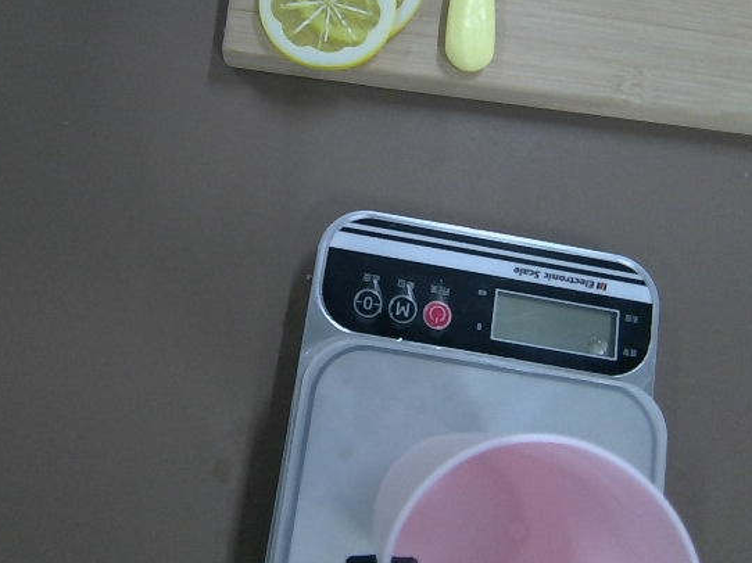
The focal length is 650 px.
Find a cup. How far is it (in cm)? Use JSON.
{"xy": [471, 533], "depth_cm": 22.7}
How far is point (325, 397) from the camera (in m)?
0.240
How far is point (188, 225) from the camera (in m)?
0.282
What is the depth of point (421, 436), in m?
0.240
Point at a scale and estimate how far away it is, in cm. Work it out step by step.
Pixel: (443, 329)
Edge pixels: (295, 389), (665, 450)
Size in the image = √((665 - 295)² + (450 - 389)²) = 375 px
Physical size ≈ 14.5 cm
Depth = focal length × physical size / size in the image = 650 × 14.5 / 375 = 25.1 cm
